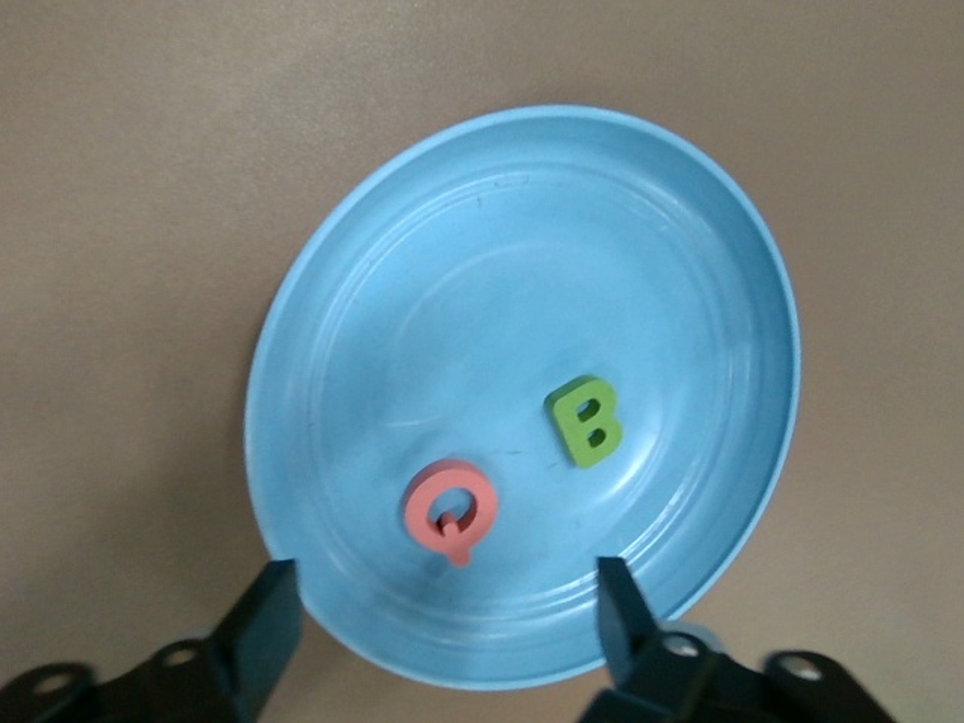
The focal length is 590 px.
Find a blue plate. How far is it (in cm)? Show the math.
Location: (536, 249)
Endpoints: (269, 549), (773, 242)
Apparent size = sqrt((773 - 269)^2 + (549 - 242)^2) = 590 px
Real size ≈ 19.2 cm
Depth = focal length * real size / apparent size = 590 * 19.2 / 590 = 19.2 cm
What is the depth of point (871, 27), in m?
0.23
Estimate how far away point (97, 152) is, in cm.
15.5
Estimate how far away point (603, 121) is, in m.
0.17
